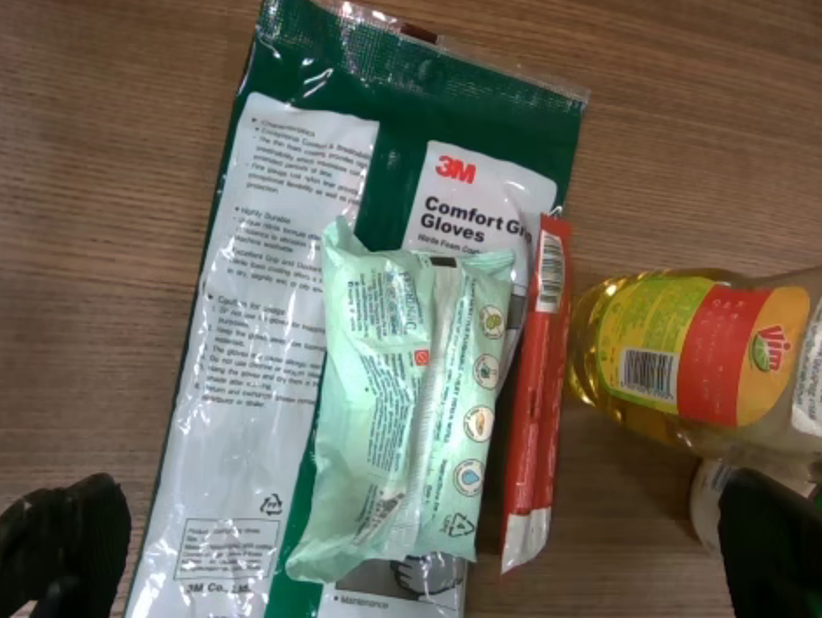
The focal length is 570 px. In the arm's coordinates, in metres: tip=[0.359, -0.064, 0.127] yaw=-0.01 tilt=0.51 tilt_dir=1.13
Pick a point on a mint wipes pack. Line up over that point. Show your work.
Mint wipes pack: pixel (397, 408)
Going straight down, the gripper lands at: (353, 402)
Gap right in the picture: about 0.014 m
Gap up in the picture: about -0.001 m
Picture right, in the arm's axes = (cos(yaw), sin(yaw)) = (cos(-0.01), sin(-0.01)) = (1.000, -0.010)
Picture up, in the arm's axes = (-sin(yaw), cos(yaw)) = (0.010, 1.000)
Move = gap right * picture right + gap up * picture up = 0.014 * (1.000, -0.010) + (-0.001) * (0.010, 1.000) = (0.014, -0.001) m
New position = tip + move = (0.359, -0.064) + (0.014, -0.001) = (0.373, -0.065) m
Length of the move = sqrt(0.014^2 + (-0.001)^2) = 0.014 m
Lined up already (within 0.02 m)? 0.014 < 0.02, so yes
